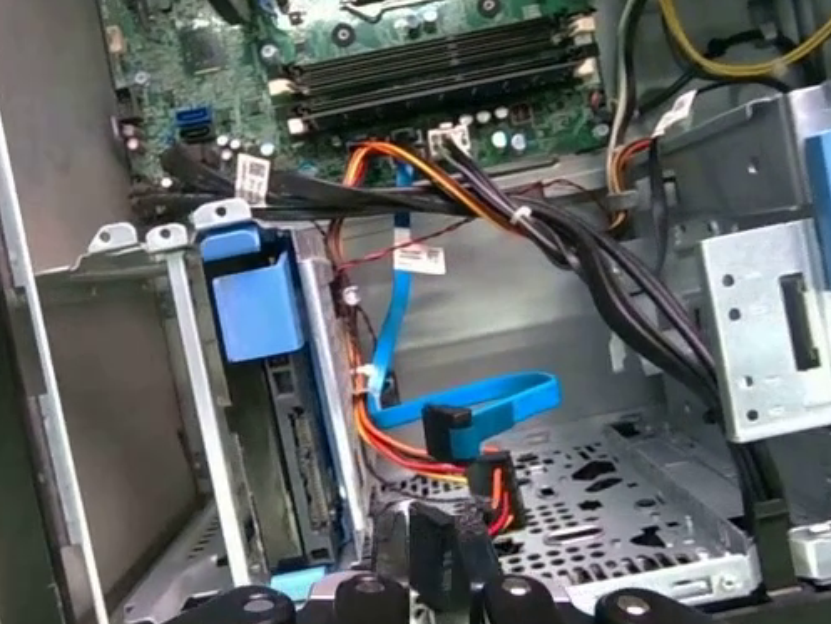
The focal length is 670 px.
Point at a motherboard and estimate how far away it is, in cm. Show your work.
Location: (296, 15)
Opposite edges: (103, 27), (591, 18)
Span in pixels = sqrt((591 - 103)**2 + (27 - 18)**2) = 488 px
Real span ~ 24.1 cm
Distance from the camera = focal length * real span / span in pixels = 670 * 24.1 / 488 = 33.1 cm
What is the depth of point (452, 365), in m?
0.36
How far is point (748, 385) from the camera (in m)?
0.19
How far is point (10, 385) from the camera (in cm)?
18.3
